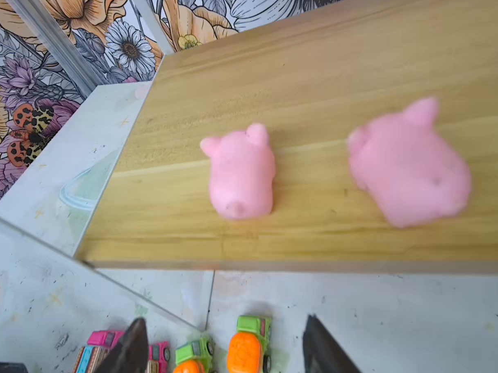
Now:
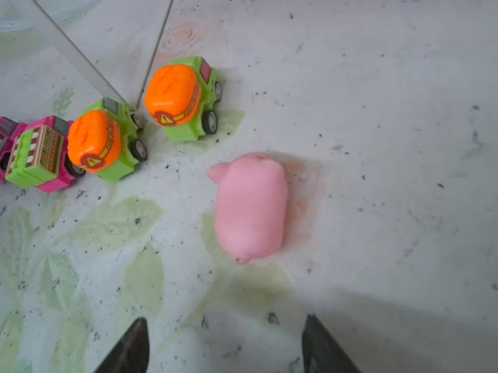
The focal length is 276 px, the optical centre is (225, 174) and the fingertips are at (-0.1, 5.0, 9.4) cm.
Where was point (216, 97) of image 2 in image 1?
[268, 340]
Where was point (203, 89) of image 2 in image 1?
[262, 343]
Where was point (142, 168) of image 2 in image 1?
out of view
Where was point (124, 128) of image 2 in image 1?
[205, 364]
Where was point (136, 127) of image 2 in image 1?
[210, 356]
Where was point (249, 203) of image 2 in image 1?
out of view
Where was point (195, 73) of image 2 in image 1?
[257, 336]
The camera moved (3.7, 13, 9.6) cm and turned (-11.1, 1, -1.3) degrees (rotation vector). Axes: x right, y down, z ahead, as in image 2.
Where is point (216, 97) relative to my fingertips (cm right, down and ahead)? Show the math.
Match in image 1: (268, 340)
Lens distortion: small, but non-square pixels can throw off triangulation
Estimated depth ~ 16.6 cm
Right of the camera ~ -0.5 cm
Down from the camera ~ -4.4 cm
Offset = (right, down, depth) - fingertips = (-0.5, -4.4, 16.6) - (-0.1, 5.0, 9.4) = (-0.4, -9.4, 7.2) cm
Between the fingers? no
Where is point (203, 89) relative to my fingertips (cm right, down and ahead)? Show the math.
Match in image 1: (262, 343)
Lens distortion: small, but non-square pixels can throw off triangulation
Estimated depth ~ 15.8 cm
Right of the camera ~ -1.3 cm
Down from the camera ~ -4.6 cm
Offset = (right, down, depth) - fingertips = (-1.3, -4.6, 15.8) - (-0.1, 5.0, 9.4) = (-1.2, -9.6, 6.4) cm
Between the fingers? no
